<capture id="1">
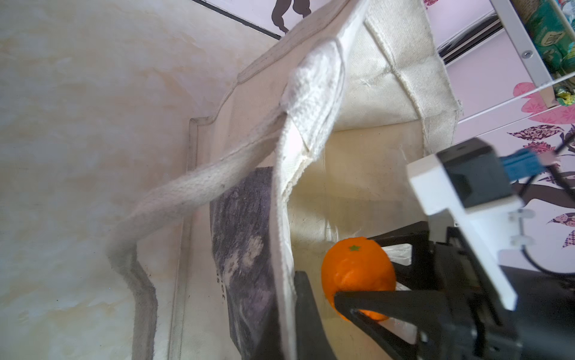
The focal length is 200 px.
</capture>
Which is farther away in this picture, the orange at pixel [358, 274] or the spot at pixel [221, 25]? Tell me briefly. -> That's the spot at pixel [221, 25].
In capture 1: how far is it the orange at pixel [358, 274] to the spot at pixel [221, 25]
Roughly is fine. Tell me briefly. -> Looks like 50 centimeters.
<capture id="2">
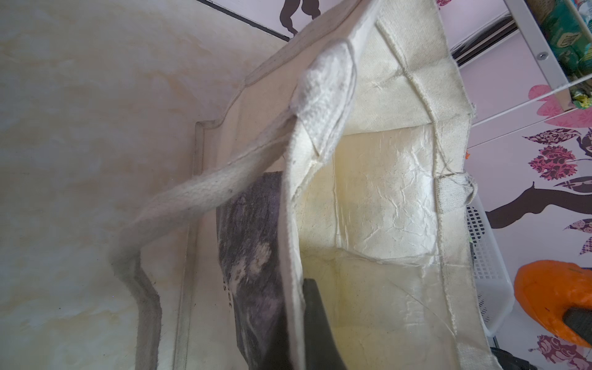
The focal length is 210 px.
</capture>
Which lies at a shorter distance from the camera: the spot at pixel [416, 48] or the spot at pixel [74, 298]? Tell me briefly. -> Should be the spot at pixel [416, 48].
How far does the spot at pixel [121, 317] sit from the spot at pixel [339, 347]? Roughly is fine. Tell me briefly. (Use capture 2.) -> That's roughly 25 centimeters.
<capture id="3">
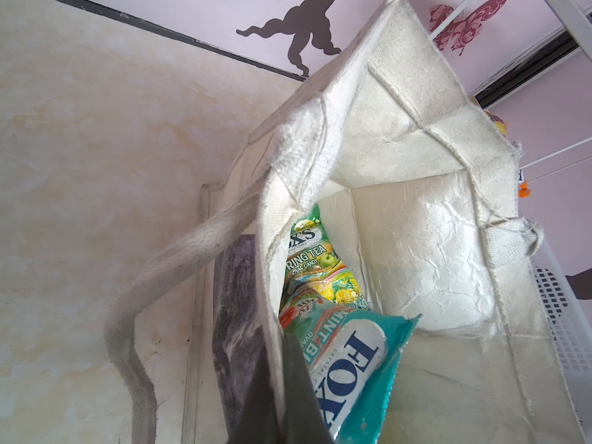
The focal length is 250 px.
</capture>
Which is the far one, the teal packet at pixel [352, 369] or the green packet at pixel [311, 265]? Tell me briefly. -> The green packet is further away.
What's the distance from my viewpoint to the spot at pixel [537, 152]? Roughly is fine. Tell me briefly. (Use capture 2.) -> 59 centimeters.
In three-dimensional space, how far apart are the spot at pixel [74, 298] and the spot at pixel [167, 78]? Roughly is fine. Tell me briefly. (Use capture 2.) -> I'd say 29 centimeters.
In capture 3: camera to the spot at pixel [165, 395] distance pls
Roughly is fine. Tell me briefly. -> 26 centimeters from the camera.
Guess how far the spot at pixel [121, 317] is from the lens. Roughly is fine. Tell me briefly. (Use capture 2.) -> I'd say 22 centimeters.
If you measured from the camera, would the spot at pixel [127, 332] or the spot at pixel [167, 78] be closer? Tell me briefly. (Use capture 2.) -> Looks like the spot at pixel [127, 332].
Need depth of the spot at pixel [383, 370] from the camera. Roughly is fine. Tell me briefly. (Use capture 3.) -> The depth is 17 centimeters.
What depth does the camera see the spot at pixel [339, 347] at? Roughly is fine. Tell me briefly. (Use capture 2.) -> Depth: 25 centimeters.
